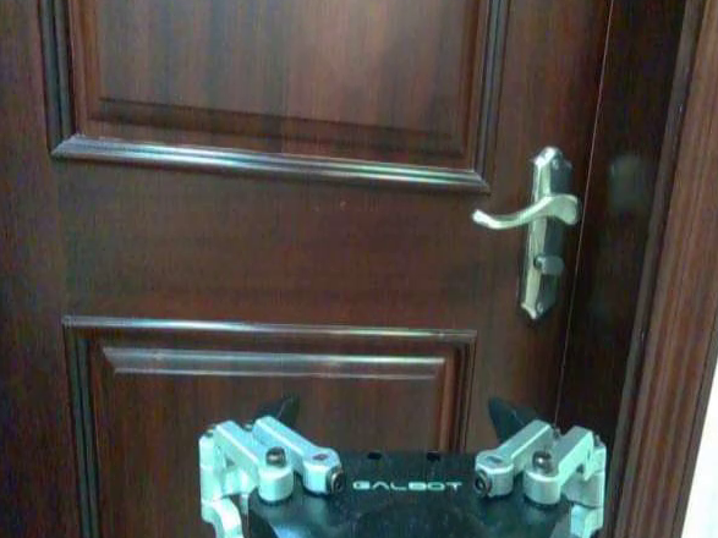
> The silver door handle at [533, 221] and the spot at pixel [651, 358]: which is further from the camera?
Looks like the silver door handle at [533, 221].
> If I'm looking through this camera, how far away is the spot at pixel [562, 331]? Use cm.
Its depth is about 49.1 cm.
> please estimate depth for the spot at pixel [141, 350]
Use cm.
45.7 cm or so.
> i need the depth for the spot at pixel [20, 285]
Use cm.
Looks like 43.4 cm.
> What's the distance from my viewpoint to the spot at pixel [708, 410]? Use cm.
It's 41.5 cm away.
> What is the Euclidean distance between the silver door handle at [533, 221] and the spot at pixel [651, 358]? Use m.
Roughly 0.155 m in a straight line.
